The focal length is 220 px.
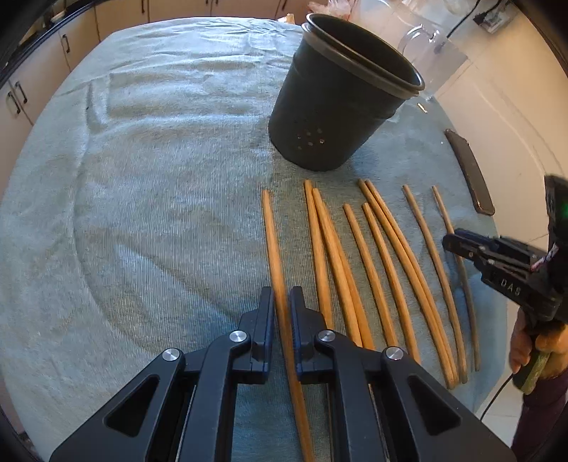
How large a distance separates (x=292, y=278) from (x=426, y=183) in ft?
0.633

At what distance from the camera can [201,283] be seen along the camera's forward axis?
0.119 metres

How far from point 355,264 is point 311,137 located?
92 millimetres

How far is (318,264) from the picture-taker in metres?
0.139

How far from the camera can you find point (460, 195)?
0.227 meters

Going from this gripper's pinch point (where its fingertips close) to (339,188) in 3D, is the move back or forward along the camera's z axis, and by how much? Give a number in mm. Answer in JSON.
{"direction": "forward", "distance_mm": 35}

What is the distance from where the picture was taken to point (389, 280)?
0.497 ft

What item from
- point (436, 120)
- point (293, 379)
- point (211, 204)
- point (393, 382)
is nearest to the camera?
point (393, 382)

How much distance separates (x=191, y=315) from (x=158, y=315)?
21mm

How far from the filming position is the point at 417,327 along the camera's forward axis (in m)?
0.148

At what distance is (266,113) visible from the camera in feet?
0.559

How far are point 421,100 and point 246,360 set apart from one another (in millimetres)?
475

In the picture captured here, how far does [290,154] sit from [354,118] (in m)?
0.058

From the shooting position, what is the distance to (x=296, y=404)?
0.105m

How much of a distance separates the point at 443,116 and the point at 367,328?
0.457 meters

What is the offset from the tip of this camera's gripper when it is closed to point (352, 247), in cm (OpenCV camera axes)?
(5.1, -2.7, 2.2)

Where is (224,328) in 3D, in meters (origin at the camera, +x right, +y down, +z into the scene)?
(-0.033, 0.053, 0.115)

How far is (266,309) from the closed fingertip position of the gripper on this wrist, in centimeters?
3.6

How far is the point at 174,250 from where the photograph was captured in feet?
0.394

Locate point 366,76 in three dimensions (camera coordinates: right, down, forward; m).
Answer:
(0.040, -0.077, 0.078)

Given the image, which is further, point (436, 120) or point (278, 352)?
point (436, 120)

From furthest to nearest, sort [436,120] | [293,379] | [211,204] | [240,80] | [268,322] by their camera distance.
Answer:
[436,120] → [240,80] → [211,204] → [293,379] → [268,322]

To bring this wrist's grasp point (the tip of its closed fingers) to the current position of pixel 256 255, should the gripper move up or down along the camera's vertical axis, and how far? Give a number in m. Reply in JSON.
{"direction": "up", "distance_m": 0.023}

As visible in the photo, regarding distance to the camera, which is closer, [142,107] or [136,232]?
[136,232]

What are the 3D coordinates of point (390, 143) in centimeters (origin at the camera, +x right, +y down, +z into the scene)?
(12.0, -10.4, 20.6)

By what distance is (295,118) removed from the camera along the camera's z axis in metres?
0.125
